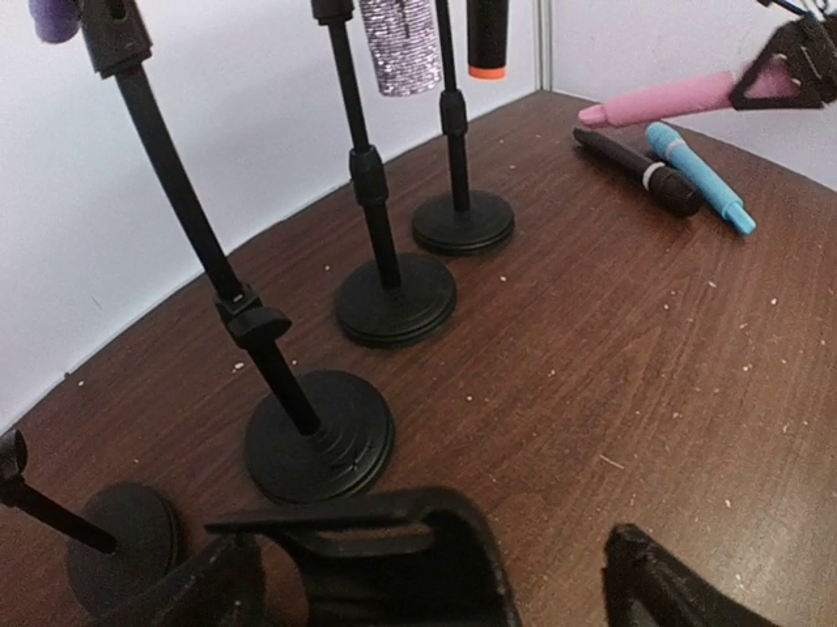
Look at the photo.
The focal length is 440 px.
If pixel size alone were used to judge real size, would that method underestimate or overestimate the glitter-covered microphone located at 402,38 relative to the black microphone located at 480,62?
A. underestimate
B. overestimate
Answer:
B. overestimate
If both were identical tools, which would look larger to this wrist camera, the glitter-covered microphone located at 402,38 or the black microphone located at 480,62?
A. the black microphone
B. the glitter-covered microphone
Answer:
B. the glitter-covered microphone
